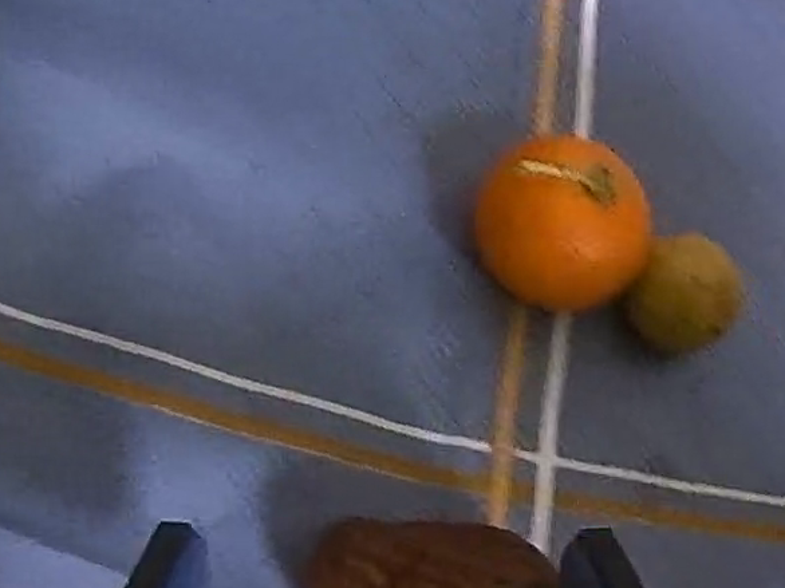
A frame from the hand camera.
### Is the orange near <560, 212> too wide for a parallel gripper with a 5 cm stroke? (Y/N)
N

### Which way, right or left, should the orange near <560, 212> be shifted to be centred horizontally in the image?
left

